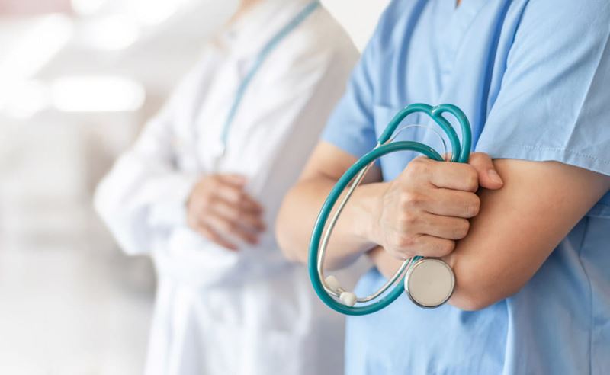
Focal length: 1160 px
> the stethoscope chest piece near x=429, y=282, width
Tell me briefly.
1.8 in, roughly.
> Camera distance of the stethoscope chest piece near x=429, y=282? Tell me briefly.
Around 41.1 in.
